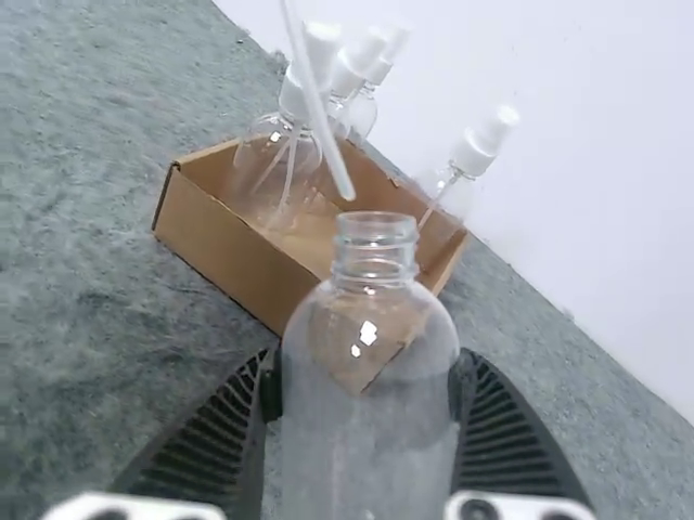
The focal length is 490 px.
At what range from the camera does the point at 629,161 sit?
387mm

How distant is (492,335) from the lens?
1.188 ft

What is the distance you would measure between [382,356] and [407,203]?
25.9 centimetres

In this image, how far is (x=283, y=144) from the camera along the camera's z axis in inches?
9.09

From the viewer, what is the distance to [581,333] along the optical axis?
1.417ft

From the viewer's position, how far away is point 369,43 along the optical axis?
0.843 feet

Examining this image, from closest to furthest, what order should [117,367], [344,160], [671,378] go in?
1. [117,367]
2. [344,160]
3. [671,378]

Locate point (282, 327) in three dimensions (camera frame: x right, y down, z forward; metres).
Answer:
(-0.040, 0.036, 0.260)

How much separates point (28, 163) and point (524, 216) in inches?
14.68

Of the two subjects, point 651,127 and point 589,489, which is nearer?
point 589,489

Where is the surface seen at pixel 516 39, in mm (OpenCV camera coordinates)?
(131, -184, 407)

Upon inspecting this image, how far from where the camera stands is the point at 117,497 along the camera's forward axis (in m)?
0.07

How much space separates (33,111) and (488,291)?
34.3cm

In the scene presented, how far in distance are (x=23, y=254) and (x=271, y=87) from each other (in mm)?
318

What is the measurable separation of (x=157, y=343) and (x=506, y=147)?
335mm

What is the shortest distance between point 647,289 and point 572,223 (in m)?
0.08

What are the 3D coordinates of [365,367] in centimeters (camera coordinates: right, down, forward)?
(0.2, 2.5, 11.3)

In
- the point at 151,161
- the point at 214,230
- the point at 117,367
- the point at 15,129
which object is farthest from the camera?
the point at 151,161

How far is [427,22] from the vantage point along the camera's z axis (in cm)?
44.1

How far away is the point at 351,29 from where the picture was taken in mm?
484

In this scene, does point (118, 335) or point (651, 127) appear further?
point (651, 127)

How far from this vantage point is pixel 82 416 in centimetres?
19.1

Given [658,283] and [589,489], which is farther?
[658,283]
